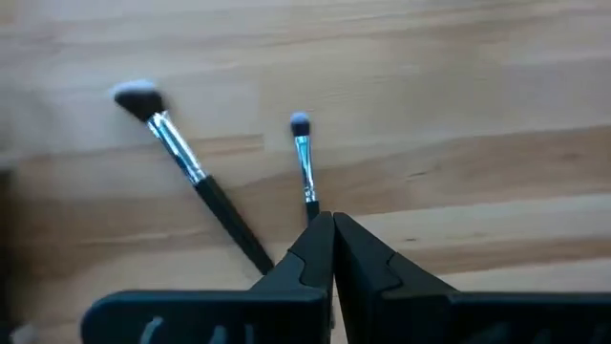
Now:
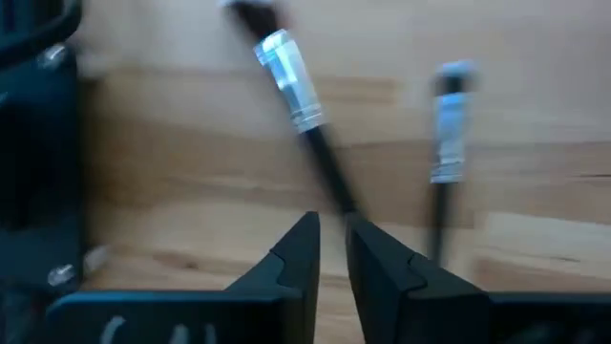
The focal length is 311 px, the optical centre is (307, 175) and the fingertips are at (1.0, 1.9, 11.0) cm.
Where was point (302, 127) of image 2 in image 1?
[197, 179]
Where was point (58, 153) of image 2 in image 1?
out of view
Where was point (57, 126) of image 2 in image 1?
out of view
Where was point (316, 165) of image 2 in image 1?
[215, 207]
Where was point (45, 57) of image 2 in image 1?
out of view
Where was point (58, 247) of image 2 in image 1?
out of view
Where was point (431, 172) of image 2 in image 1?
[305, 194]
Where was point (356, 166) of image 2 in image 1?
[244, 202]
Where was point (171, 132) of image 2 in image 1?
[84, 204]
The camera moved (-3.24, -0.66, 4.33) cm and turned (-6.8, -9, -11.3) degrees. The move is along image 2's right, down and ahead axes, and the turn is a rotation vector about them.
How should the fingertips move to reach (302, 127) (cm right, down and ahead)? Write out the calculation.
Same point in image 1: (197, 179)
Lens distortion: small
Corrected for the turn = (197, 179) rotated by (6.8, 9, 11.3) degrees = (253, 126)
Parallax in x = 253 - 302 = -49 px
Pixels from centre = 253 - 307 = -54 px
Depth = (focal length · move right - pixels from centre · move ahead) / parallax = (311 · (-3.24) - (-54) · 4.33) / (-49) = (-1007.64 - (-233.82)) / (-49) = -773.82 / (-49) = 15.8 cm
Right of the camera = (x - centre x) · depth / focal length = (302 - 307) · 15.8 / 311 = -0.3 cm
Down from the camera = (y - centre y) · depth / focal length = (127 - 175) · 15.8 / 311 = -2.4 cm
From the fingertips = (right, down, depth) - fingertips = (-0.3, -2.4, 15.8) - (1.0, 1.9, 11.0) = (-1.3, -4.3, 4.8) cm
If I closed now, would that point be between the fingertips? no
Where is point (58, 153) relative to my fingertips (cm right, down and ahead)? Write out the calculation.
Same point in image 1: out of view, so can't triangulate
Estimated depth ≈ 15.2 cm
Right of the camera ≈ -12.4 cm
Down from the camera ≈ -1.1 cm
From the fingertips = (right, down, depth) - fingertips = (-12.4, -1.1, 15.2) - (1.0, 1.9, 11.0) = (-13.4, -3.0, 4.2) cm
If I closed now, would that point be between the fingertips? no
